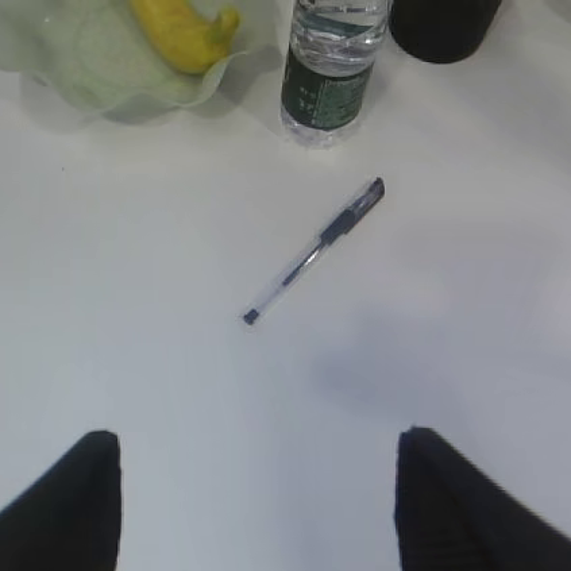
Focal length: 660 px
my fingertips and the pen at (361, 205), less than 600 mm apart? Yes.
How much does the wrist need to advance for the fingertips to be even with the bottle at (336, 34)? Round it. Projected onto the approach axis, the distance from the fingertips to the bottle at (336, 34) comes to 0.34 m.
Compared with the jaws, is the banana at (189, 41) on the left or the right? The banana at (189, 41) lies to the gripper's left.
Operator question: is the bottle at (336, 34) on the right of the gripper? Yes.
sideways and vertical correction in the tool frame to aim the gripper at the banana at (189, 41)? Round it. The in-plane displacement from the gripper axis to the banana at (189, 41) amounts to 0.05 m left and 0.08 m up.
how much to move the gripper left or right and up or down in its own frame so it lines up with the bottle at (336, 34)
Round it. The sideways and vertical offset from the gripper's axis to the bottle at (336, 34) is 0.05 m right and 0.08 m up.
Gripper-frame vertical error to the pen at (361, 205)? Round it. For the arm to point straight at the pen at (361, 205), its up/down shift in the gripper's frame is 0.04 m down.
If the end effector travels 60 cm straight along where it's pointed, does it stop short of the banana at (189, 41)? No.
